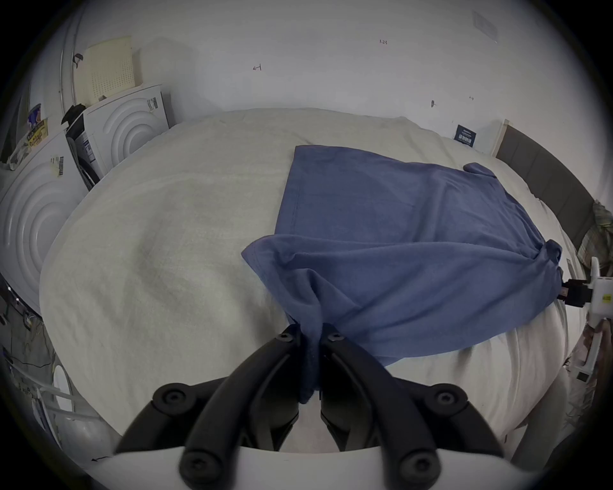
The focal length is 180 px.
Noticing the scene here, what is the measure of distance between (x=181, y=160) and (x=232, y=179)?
19.7cm

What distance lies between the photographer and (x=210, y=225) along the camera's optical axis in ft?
0.63

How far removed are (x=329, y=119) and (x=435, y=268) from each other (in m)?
0.62

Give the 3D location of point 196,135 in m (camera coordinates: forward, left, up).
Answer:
(0.437, 0.349, 0.347)

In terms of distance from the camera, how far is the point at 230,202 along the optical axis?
0.22 meters

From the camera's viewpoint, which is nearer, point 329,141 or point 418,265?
point 418,265

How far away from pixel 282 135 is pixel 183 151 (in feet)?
0.85

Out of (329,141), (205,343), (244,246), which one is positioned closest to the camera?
(205,343)

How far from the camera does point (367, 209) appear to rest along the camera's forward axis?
0.696 ft

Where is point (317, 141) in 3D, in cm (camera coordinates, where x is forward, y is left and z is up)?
(35.2, -2.3, 22.5)

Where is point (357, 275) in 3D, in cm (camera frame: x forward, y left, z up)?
(15.5, -4.4, -2.6)

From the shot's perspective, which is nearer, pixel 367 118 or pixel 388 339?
pixel 388 339

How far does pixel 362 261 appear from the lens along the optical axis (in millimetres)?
160

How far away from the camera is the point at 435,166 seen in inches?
11.81

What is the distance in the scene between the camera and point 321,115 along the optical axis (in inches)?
23.51

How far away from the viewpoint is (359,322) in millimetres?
132

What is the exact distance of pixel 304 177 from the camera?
25.2 centimetres

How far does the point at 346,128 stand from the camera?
1.501ft

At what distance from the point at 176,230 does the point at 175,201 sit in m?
0.07

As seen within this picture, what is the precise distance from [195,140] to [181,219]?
37.8 centimetres

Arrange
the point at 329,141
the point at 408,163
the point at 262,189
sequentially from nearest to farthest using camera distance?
the point at 262,189 → the point at 408,163 → the point at 329,141

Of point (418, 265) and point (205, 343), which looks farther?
point (418, 265)

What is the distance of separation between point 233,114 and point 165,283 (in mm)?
844
